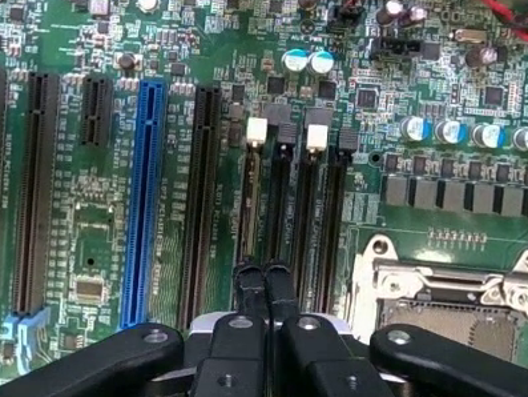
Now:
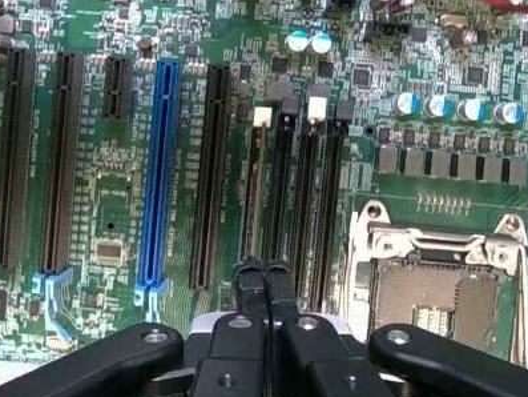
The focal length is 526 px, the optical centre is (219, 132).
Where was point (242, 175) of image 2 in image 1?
[235, 206]
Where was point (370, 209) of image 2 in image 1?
[375, 245]
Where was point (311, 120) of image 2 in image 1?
[311, 149]
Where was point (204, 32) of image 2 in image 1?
[192, 48]
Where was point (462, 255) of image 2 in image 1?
[477, 295]
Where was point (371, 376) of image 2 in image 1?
on the gripper
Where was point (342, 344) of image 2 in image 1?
on the gripper
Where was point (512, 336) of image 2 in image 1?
out of view
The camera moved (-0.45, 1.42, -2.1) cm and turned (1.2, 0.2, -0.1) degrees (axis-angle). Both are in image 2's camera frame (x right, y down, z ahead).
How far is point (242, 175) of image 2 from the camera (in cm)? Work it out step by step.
In image 1: (235, 206)
Lens distortion: small
Corrected for the turn = (235, 206) rotated by (-1.2, -0.2, 0.1) degrees = (233, 217)
Shift in y = 217 - 175 = 42 px
Pixels from centre = 217 - 132 = 85 px
Depth = (focal length * move down - pixels from centre * move ahead) / shift = (526 * 1.42 - 85 * (-2.1)) / 42 = (746.92 - (-178.5)) / 42 = 925.42 / 42 = 22.0 cm
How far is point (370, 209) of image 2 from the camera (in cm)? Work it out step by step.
In image 1: (375, 245)
Lens distortion: small
Corrected for the turn = (375, 245) rotated by (-1.2, -0.2, 0.1) degrees = (374, 257)
Shift in y = 257 - 209 = 48 px
Pixels from centre = 257 - 132 = 125 px
Depth = (focal length * move down - pixels from centre * move ahead) / shift = (526 * 1.42 - 125 * (-2.1)) / 48 = (746.92 - (-262.5)) / 48 = 1009.42 / 48 = 21.0 cm
